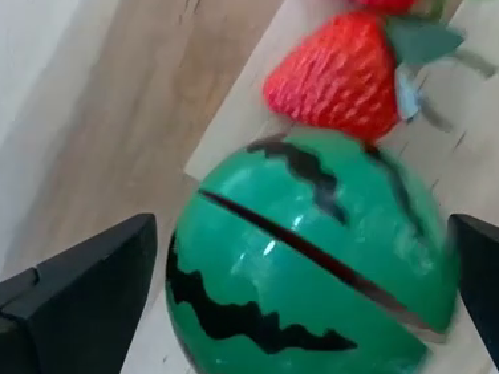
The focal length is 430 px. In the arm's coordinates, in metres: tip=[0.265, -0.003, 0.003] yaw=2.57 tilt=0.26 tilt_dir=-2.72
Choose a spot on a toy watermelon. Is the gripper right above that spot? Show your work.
Toy watermelon: at (309, 257)
Where the gripper would land: (312, 237)
Gap right in the image ≈ -0.009 m
Gap up in the image ≈ 0.008 m, after correcting for the viewing angle (in raw pixels, the point is below the landing spot)
Image right, in the arm's axes = (cos(yaw), sin(yaw)) = (cos(2.57), sin(2.57)) = (-0.841, 0.541)
Image up, in the arm's axes = (-sin(yaw), cos(yaw)) = (-0.541, -0.841)
Move = gap right × image right + gap up × image up = -0.009 × (-0.841, 0.541) + 0.008 × (-0.541, -0.841) = (0.003, -0.012) m
New position = tip + move = (0.265, -0.003) + (0.003, -0.012) = (0.268, -0.015) m
Length of the move = √(0.003² + (-0.012)²) = 0.012 m
Lined up (within 0.02 m)? 0.012 < 0.02, so yes
